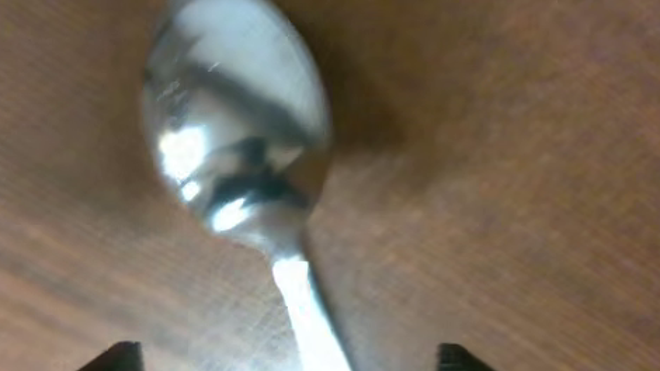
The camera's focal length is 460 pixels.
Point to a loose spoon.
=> (239, 114)
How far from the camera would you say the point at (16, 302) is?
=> approx. 11.6 centimetres
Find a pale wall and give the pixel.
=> not in view
